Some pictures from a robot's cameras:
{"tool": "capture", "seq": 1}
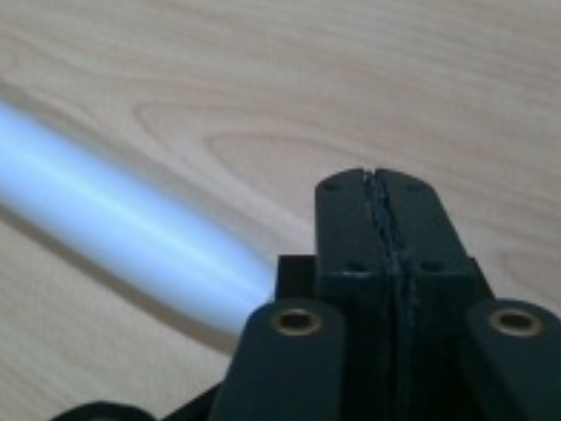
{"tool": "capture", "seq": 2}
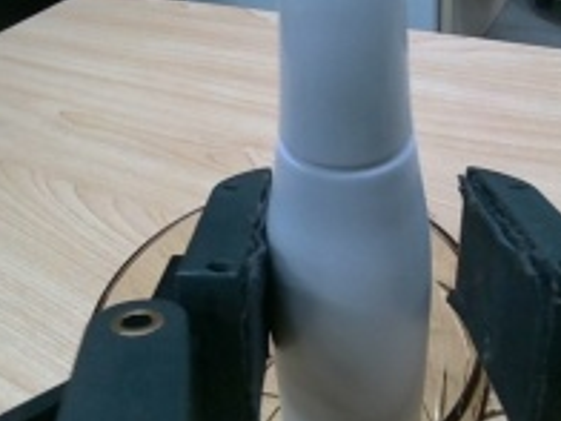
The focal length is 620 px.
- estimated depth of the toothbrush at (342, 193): 8.0 cm
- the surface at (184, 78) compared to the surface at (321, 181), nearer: The surface at (321, 181)
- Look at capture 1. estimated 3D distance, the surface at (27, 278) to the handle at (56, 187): 2.9 cm
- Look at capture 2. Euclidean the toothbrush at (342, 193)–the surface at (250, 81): 33.9 cm
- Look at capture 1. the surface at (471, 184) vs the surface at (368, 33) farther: The surface at (368, 33)
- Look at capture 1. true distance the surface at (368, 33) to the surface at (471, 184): 6.2 cm
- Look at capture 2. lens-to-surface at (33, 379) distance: 24.4 cm
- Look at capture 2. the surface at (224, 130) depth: 36.3 cm
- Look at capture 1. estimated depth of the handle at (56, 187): 16.8 cm
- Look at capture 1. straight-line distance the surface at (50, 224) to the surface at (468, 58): 12.8 cm
